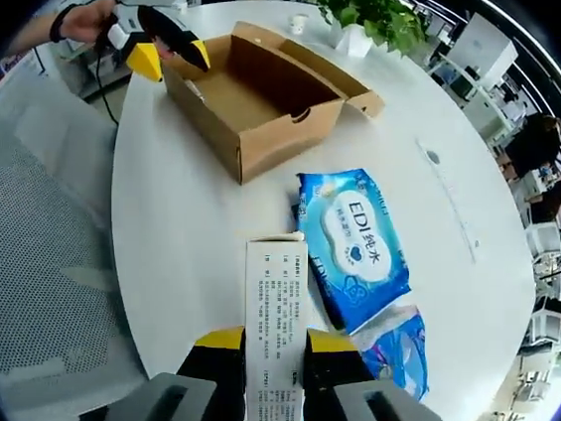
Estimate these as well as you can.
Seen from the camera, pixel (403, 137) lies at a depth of 371 millimetres.
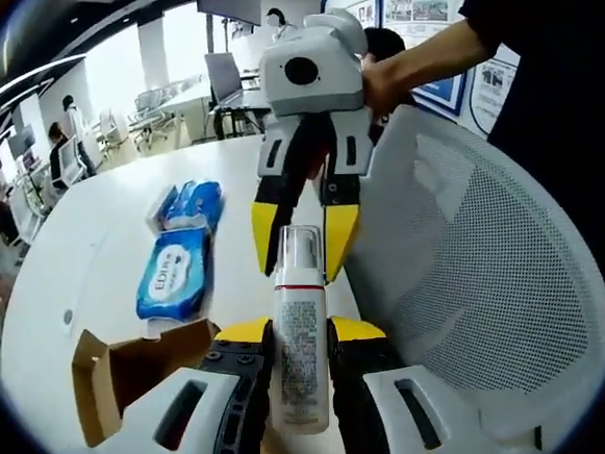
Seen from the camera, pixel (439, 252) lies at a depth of 232 millimetres.
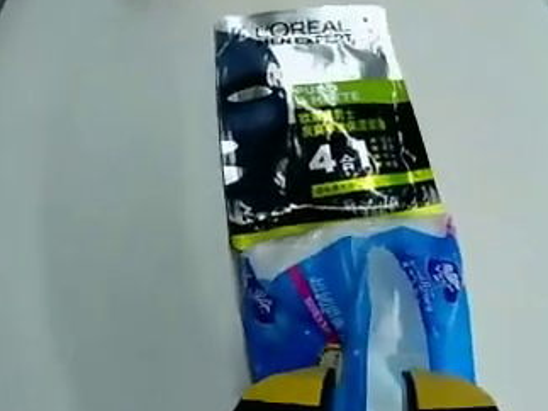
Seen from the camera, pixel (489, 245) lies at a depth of 188 millimetres.
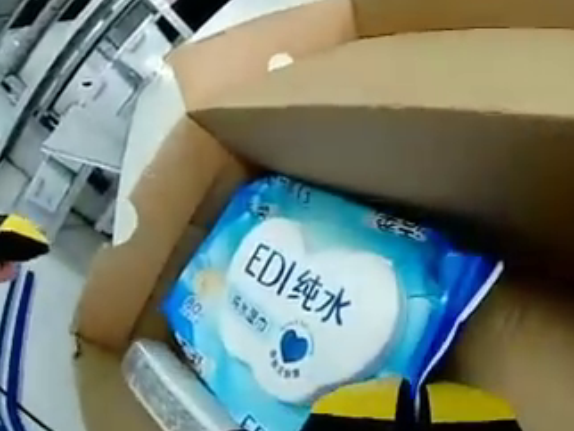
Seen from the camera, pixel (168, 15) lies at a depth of 1689 millimetres.
